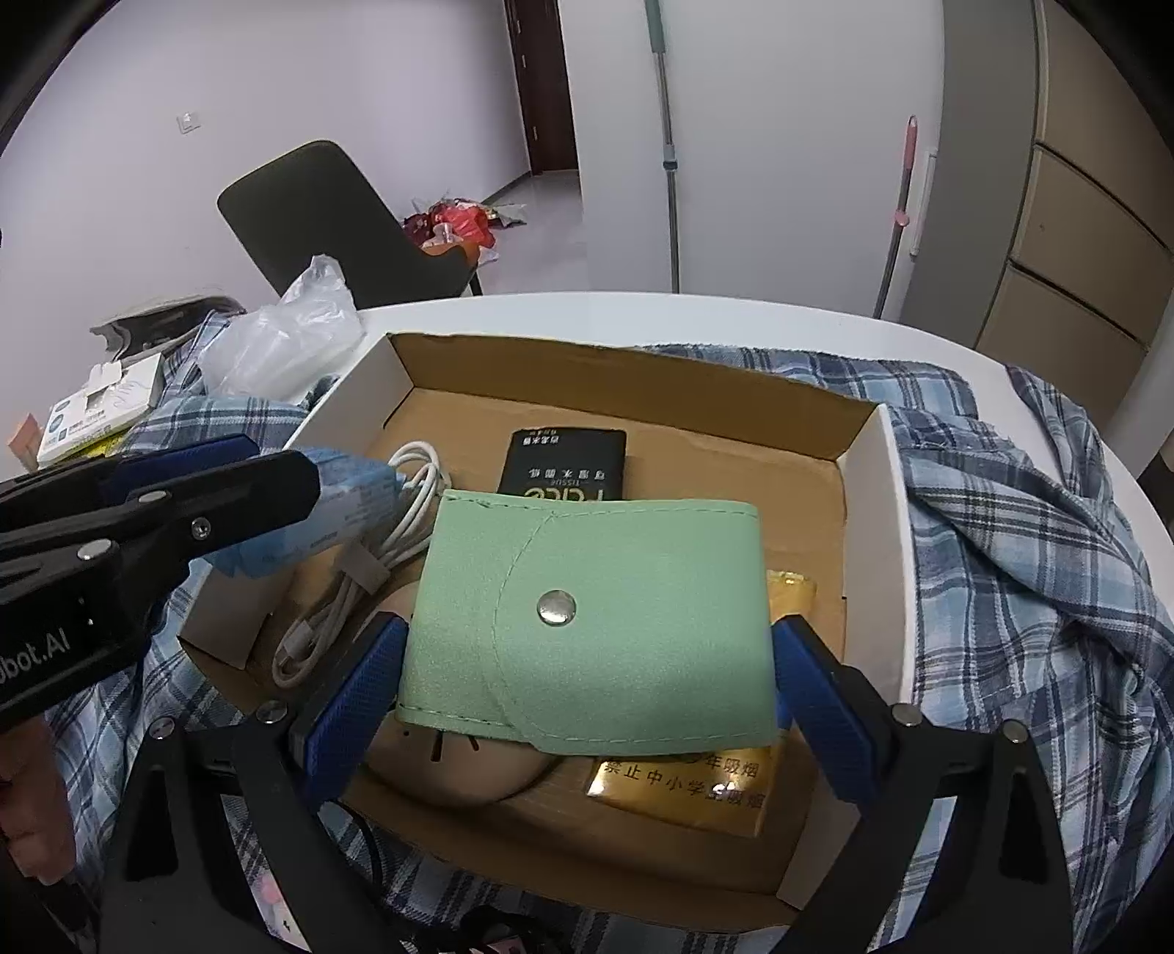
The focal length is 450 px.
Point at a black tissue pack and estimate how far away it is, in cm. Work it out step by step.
Position in the image: (565, 461)
Edges: (504, 459), (625, 467)
Size in the image = √((625 − 504)² + (467 − 459)²) = 121 px
Actual size ≈ 4.7 cm
Distance from the camera = focal length × actual size ÷ size in the image = 450 × 4.7 ÷ 121 = 17.5 cm
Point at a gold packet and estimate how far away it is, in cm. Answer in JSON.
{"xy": [682, 792], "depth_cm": 9.9}
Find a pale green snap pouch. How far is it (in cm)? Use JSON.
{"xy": [624, 573], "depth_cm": 11.3}
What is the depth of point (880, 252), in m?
0.890
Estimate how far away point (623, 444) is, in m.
0.174
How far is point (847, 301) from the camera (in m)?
1.046
